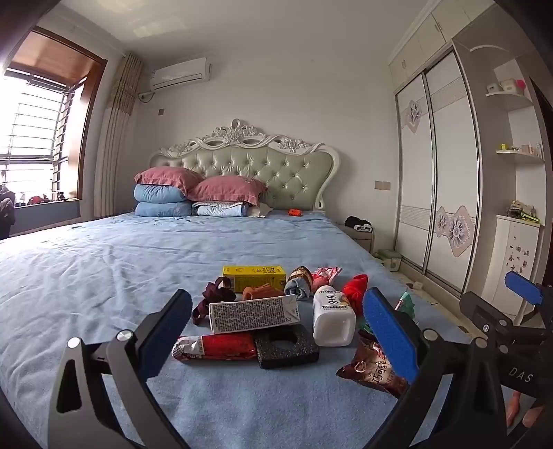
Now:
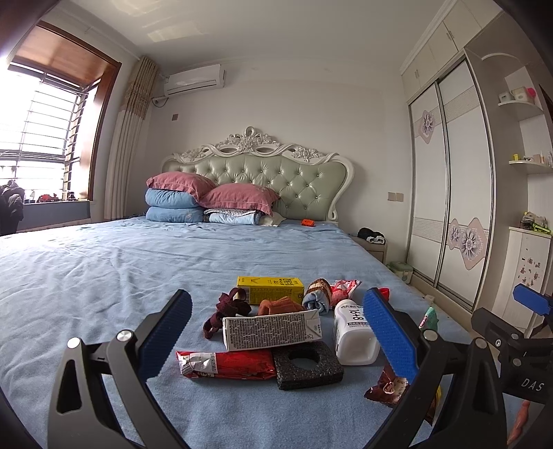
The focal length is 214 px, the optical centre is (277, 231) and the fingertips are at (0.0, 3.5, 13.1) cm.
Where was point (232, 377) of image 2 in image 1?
[217, 358]
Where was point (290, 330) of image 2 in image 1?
[270, 313]
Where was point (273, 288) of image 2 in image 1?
[257, 276]
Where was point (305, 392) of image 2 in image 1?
[283, 370]
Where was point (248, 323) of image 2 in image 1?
[230, 308]
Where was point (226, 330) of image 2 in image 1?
[211, 315]
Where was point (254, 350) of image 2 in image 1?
[236, 332]
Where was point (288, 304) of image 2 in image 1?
[269, 290]
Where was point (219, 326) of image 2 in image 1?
[206, 313]
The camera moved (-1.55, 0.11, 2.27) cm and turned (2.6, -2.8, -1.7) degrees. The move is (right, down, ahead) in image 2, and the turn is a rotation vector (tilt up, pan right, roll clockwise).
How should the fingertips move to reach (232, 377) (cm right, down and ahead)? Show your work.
In image 1: (217, 358)
Lens distortion: too large to triangulate
Depth by eye ≈ 17.5 cm
Right of the camera ≈ -4.5 cm
Down from the camera ≈ 14.8 cm
Offset = (right, down, depth) - fingertips = (-4.5, 14.8, 17.5) - (0.0, 3.5, 13.1) = (-4.5, 11.3, 4.4) cm
Is that point where the fingertips would close? no
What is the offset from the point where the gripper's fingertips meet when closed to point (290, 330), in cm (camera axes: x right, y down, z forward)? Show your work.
In image 1: (270, 313)
Lens distortion: too large to triangulate
Depth by eye ≈ 22.1 cm
Right of the camera ≈ 1.5 cm
Down from the camera ≈ 11.1 cm
Offset = (right, down, depth) - fingertips = (1.5, 11.1, 22.1) - (0.0, 3.5, 13.1) = (1.5, 7.6, 9.0) cm
Is that point where the fingertips would close? no
